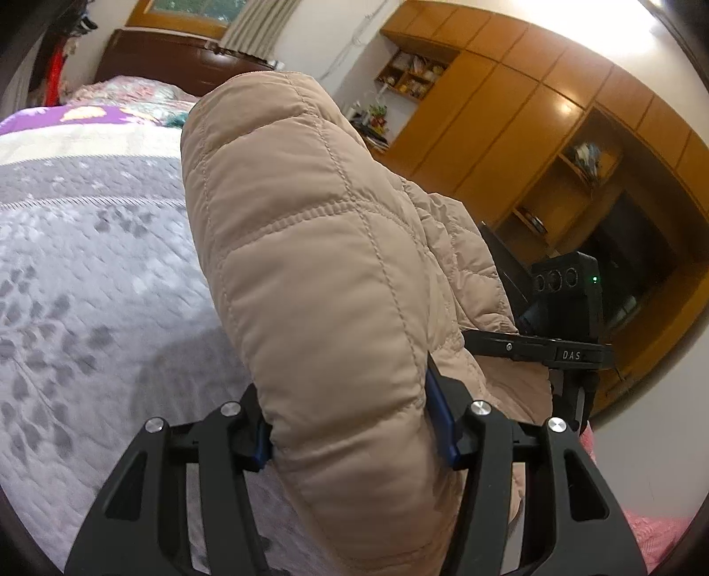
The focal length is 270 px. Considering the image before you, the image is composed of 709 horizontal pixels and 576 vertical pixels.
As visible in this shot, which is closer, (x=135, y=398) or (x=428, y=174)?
(x=135, y=398)

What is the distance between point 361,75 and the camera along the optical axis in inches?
91.87

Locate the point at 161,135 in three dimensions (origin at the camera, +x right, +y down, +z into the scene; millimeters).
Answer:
(-434, -341, 411)

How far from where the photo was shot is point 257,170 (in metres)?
0.076

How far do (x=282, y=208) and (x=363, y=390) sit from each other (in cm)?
5.6

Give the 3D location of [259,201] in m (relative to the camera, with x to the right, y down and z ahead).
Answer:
(-0.029, -0.026, 0.074)

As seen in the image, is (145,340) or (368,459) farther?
(145,340)

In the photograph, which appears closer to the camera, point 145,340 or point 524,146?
point 145,340

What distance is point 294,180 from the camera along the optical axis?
7.6 centimetres

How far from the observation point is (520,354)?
15.4 centimetres

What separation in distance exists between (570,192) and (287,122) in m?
1.679

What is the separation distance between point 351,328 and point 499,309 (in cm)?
15.8

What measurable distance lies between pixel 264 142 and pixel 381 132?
114.94 inches

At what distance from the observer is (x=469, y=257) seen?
0.200 meters

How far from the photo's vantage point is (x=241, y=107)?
3.17 inches

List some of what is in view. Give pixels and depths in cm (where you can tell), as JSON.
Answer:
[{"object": "beige quilted jacket", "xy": [310, 266], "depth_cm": 7.3}, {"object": "grey patterned bed", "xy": [89, 288]}]

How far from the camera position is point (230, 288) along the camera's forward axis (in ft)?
0.251

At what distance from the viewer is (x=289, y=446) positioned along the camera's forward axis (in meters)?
0.070
